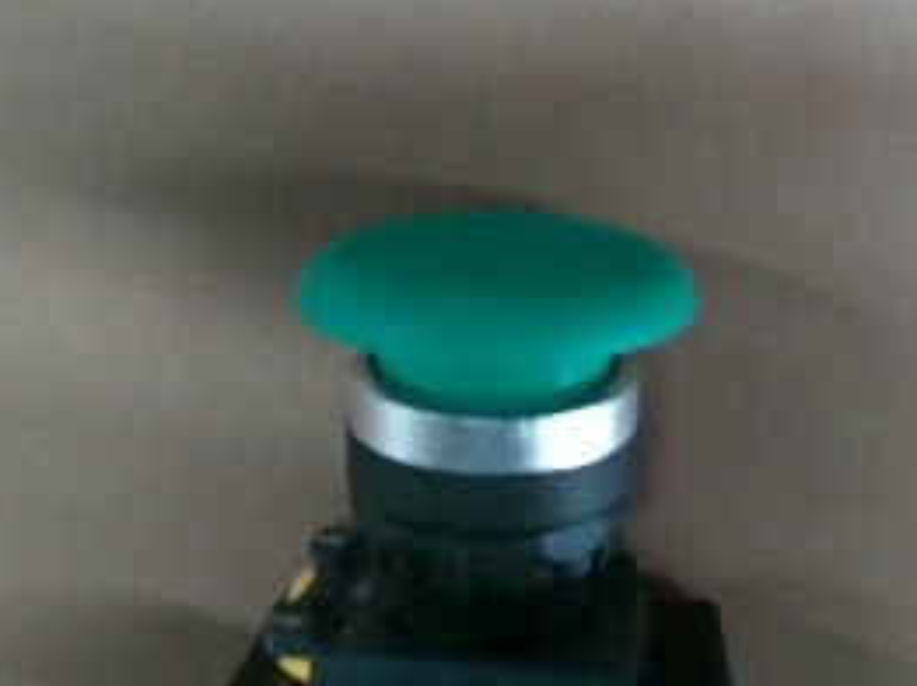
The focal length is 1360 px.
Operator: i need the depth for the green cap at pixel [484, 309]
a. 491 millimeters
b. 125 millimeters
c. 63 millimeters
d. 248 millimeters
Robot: b.
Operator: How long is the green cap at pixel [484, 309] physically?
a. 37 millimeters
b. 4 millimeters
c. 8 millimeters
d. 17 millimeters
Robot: a.
